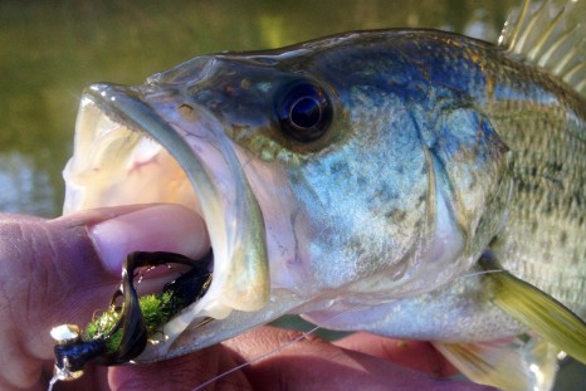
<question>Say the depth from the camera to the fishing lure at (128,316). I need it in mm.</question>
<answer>around 241 mm</answer>
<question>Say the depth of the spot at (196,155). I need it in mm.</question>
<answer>around 245 mm</answer>
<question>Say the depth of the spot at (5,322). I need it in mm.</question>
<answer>around 249 mm</answer>
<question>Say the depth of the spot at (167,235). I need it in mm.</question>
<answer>around 265 mm</answer>
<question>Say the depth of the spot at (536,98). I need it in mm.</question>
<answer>around 347 mm</answer>
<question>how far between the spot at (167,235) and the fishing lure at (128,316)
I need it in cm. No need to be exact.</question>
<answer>around 3 cm</answer>
